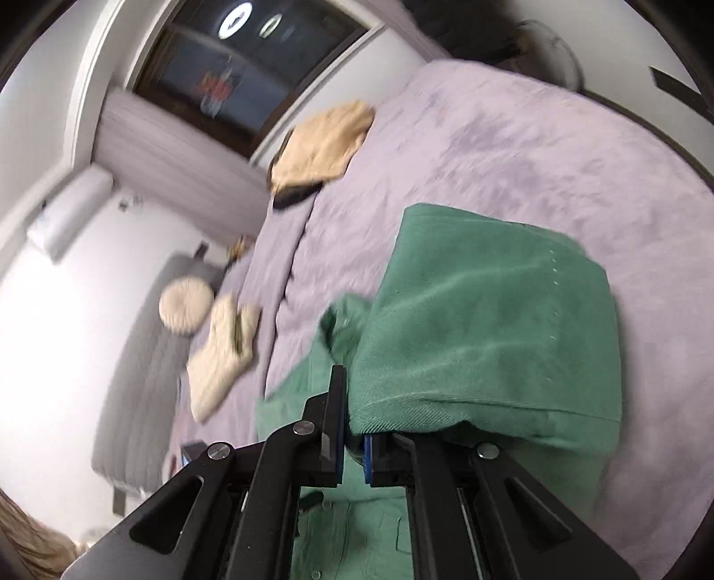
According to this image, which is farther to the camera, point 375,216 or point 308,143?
point 308,143

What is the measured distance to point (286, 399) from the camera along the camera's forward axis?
1.604ft

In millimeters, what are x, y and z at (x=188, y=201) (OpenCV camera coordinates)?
(-1354, -867, 1912)

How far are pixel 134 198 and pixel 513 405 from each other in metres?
2.813

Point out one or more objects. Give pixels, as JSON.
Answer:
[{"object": "dark window", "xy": [250, 62]}]

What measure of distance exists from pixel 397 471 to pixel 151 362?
5.811 feet

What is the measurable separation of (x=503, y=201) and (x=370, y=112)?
1.000 m

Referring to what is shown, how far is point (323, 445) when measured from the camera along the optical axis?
0.071 meters

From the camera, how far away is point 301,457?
0.221ft

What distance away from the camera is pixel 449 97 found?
0.526m

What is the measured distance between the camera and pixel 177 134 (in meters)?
1.381

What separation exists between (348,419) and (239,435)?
2.027 ft

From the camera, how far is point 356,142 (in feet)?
3.028

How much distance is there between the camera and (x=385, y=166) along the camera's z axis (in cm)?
65.1

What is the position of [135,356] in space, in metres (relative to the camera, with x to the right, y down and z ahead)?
(-1.295, 0.316, 1.271)

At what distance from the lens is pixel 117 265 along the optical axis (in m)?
1.505

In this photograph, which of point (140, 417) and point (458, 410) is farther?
point (140, 417)

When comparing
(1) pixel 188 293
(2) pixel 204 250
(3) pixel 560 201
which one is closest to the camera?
(3) pixel 560 201
